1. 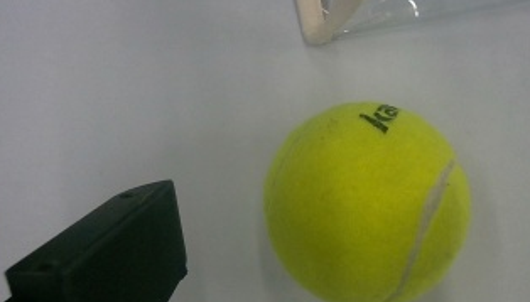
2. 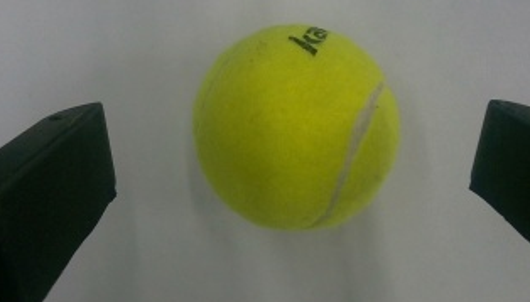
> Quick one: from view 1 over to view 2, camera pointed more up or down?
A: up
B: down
B: down
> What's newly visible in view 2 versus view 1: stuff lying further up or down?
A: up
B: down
B: down
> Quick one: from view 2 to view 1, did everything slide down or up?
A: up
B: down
B: down
